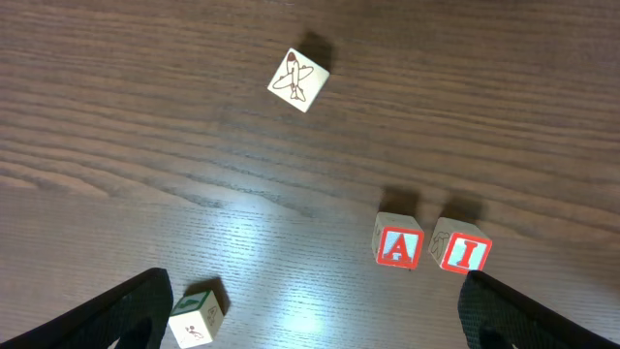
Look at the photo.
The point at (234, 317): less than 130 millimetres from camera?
no
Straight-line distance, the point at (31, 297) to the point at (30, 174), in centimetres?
Somewhere around 12.0 centimetres.
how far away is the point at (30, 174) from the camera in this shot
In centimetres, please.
Depth: 25.9 centimetres.
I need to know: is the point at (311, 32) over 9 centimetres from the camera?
yes
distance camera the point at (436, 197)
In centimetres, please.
Close to 24.6 centimetres.
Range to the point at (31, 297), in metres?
0.288 metres, roughly.
